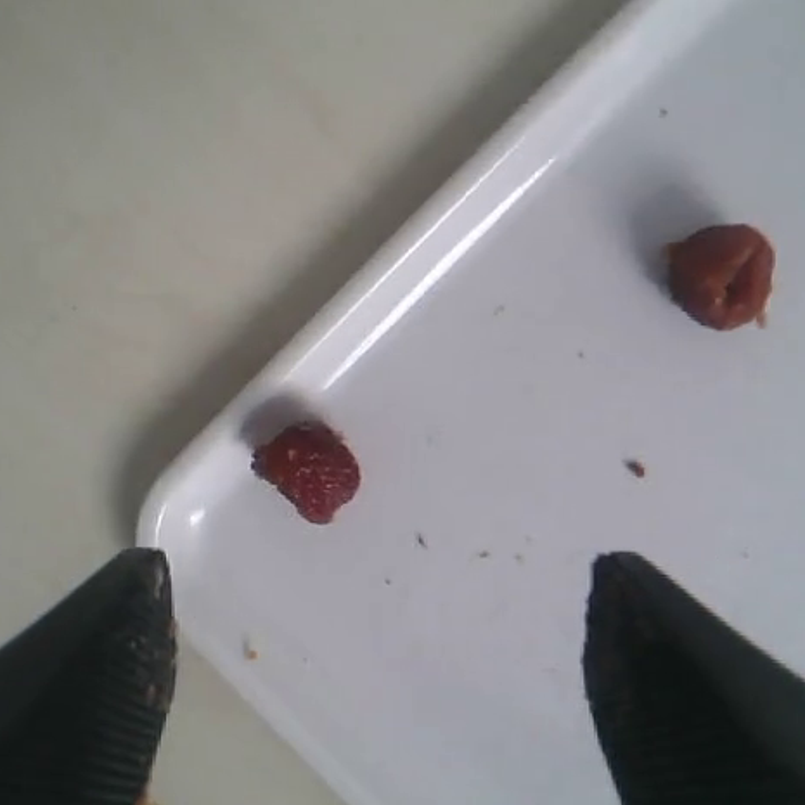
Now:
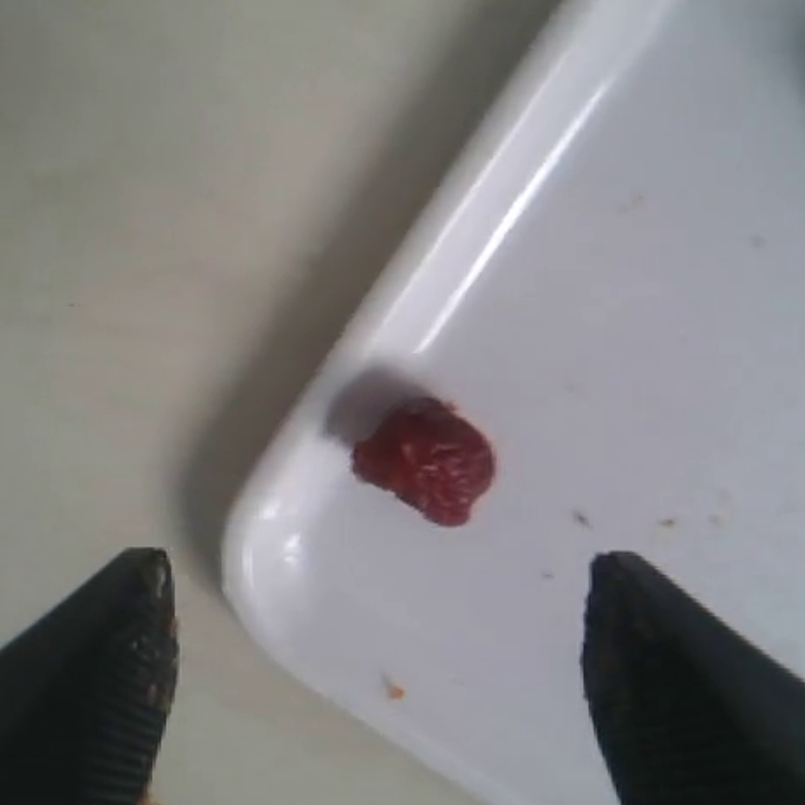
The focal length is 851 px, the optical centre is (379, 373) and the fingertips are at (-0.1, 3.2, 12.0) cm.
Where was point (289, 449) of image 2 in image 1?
[209, 444]
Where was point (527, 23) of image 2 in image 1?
[446, 167]
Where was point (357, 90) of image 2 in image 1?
[316, 193]
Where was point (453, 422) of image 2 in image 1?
[334, 444]
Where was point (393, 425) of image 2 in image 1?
[287, 435]
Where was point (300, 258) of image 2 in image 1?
[251, 302]
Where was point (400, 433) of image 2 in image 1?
[290, 441]
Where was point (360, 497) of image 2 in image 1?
[254, 488]
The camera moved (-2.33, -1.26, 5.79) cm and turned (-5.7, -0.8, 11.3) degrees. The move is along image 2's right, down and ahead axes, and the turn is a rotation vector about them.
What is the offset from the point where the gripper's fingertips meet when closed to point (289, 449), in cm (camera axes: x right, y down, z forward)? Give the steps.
In image 1: (209, 444)
Lens distortion: small
With the camera's turn undone = (209, 444) rotated by (5.7, 0.8, -11.3) degrees = (231, 390)
Parallax in y = 390 − 449 = -59 px
Pixels from centre = 390 − 373 = 17 px
Depth = (focal length × move down − pixels from centre × move ahead) ÷ parallax = (851 × (-1.26) − 17 × 5.79) ÷ (-59) = (-1072.26 − 98.43) ÷ (-59) = -1170.69 ÷ (-59) = 19.8 cm
Right of the camera = (x − centre x) × depth ÷ focal length = (289 − 379) × 19.8 ÷ 851 = -2.1 cm
Down from the camera = (y − centre y) × depth ÷ focal length = (449 − 373) × 19.8 ÷ 851 = 1.8 cm
From the fingertips = (right, down, depth) − fingertips = (-2.1, 1.8, 19.8) − (-0.1, 3.2, 12.0) = (-2.0, -1.4, 7.8) cm
Would the fingertips close on that exact spot? no
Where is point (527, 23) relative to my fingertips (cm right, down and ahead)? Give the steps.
In image 1: (446, 167)
Lens distortion: small
With the camera's turn undone = (446, 167) rotated by (5.7, 0.8, -11.3) degrees = (409, 64)
Parallax in x = 409 − 527 = -118 px
Pixels from centre = 409 − 379 = 30 px
Depth = (focal length × move right − pixels from centre × move ahead) ÷ parallax = (851 × (-2.33) − 30 × 5.79) ÷ (-118) = (-1982.83 − 173.7) ÷ (-118) = -2156.53 ÷ (-118) = 18.3 cm
Right of the camera = (x − centre x) × depth ÷ focal length = (527 − 379) × 18.3 ÷ 851 = 3.2 cm
Down from the camera = (y − centre y) × depth ÷ focal length = (23 − 373) × 18.3 ÷ 851 = -7.5 cm
From the fingertips = (right, down, depth) − fingertips = (3.2, -7.5, 18.3) − (-0.1, 3.2, 12.0) = (3.3, -10.7, 6.3) cm
Would the fingertips close on that exact spot? no
